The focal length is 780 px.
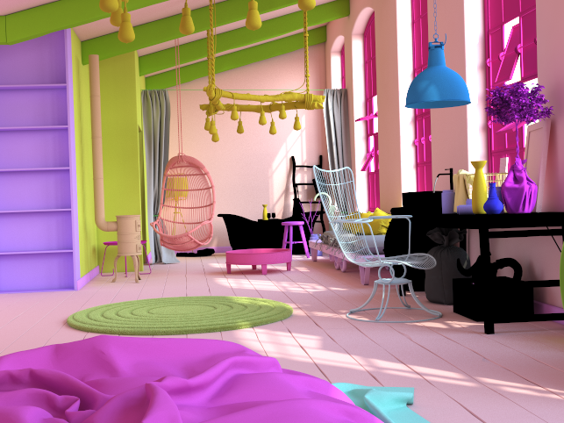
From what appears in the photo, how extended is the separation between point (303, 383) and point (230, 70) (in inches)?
476

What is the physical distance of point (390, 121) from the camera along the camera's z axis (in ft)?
33.5

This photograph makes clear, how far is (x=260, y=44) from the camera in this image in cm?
1424

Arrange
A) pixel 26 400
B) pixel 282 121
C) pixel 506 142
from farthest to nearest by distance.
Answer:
pixel 282 121 → pixel 506 142 → pixel 26 400

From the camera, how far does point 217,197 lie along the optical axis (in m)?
14.4

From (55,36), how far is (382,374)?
6.34 metres

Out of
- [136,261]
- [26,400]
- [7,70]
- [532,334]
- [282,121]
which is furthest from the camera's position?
[282,121]

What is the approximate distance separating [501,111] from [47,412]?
4.36 meters

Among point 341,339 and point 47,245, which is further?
point 47,245

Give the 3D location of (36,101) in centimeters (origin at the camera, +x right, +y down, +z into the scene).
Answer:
(-284, -127, 889)

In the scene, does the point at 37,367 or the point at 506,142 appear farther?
the point at 506,142

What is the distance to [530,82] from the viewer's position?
15736mm

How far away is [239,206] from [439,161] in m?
6.57

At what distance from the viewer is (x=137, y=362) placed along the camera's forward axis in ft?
9.02

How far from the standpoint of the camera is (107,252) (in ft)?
35.9

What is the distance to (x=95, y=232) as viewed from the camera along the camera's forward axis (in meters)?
10.7

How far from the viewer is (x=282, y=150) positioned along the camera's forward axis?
14.5 meters

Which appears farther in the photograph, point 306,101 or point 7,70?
point 306,101

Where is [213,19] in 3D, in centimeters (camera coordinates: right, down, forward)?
(-89, -250, 1012)

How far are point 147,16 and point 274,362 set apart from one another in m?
7.65

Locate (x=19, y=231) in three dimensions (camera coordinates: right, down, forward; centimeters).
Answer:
(-304, 23, 889)

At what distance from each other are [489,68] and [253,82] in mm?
7487

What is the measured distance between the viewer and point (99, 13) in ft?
26.1
